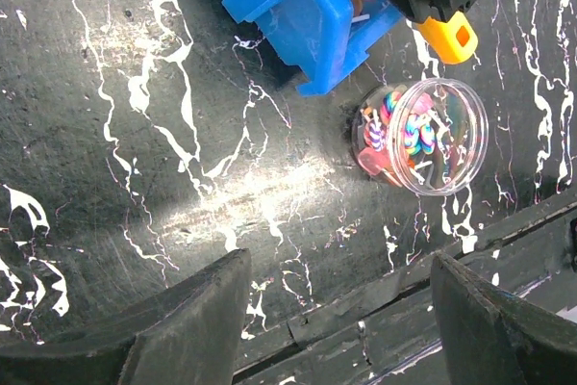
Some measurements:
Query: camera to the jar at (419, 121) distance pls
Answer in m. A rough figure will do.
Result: The depth is 0.31m.
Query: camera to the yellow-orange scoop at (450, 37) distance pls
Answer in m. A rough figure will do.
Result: The depth is 0.24m.
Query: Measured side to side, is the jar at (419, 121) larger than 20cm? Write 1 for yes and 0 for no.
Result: 0
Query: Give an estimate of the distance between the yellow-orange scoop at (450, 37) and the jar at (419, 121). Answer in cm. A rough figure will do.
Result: Around 7cm.
